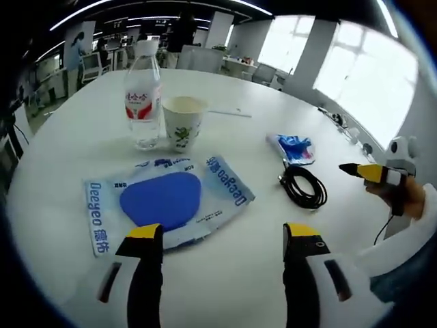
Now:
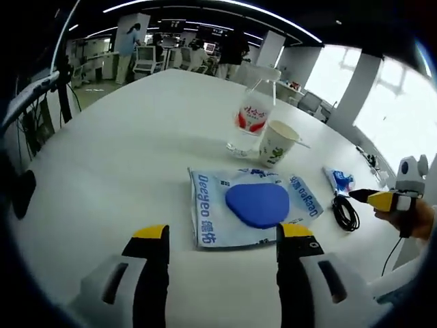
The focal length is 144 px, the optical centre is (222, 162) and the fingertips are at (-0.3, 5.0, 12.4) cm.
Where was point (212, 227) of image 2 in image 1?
[106, 235]
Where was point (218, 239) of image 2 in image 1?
[111, 247]
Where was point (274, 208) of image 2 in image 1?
[181, 202]
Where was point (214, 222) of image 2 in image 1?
[107, 230]
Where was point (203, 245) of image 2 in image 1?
[98, 255]
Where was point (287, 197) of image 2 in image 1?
[199, 186]
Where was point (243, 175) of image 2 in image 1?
[143, 170]
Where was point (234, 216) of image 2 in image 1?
[129, 220]
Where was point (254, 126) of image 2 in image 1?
[141, 112]
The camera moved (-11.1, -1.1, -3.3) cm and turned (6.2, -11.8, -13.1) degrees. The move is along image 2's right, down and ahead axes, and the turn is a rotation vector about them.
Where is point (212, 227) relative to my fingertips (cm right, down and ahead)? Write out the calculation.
Match in image 1: (106, 235)
Lens distortion: too large to triangulate
Estimated depth ≈ 15.5 cm
Right of the camera ≈ -1.2 cm
Down from the camera ≈ 7.6 cm
From the fingertips = (right, down, depth) - fingertips = (-1.2, 7.6, 15.5) - (-0.3, 5.0, 12.4) = (-0.9, 2.6, 3.1) cm
Would the fingertips close on that exact spot? no
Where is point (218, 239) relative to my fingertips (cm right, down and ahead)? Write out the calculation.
Match in image 1: (111, 247)
Lens distortion: too large to triangulate
Estimated depth ≈ 14.8 cm
Right of the camera ≈ -0.5 cm
Down from the camera ≈ 8.8 cm
From the fingertips = (right, down, depth) - fingertips = (-0.5, 8.8, 14.8) - (-0.3, 5.0, 12.4) = (-0.2, 3.8, 2.4) cm
Would the fingertips close on that exact spot? no
